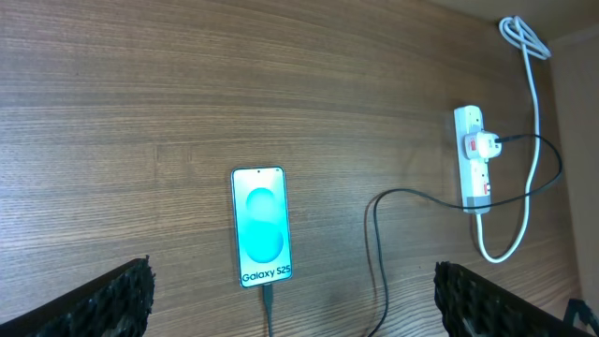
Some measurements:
<question>How much further along its pointing direction must the tool tip go to reach the level of the phone located at <258, 187>, in m?</question>
<answer>0.265 m ahead.</answer>
<question>how far left or right do the fingers have to go to be in line with the phone located at <258, 187>
(Unit: m)</question>
<answer>Best guess: 0.052 m left.</answer>
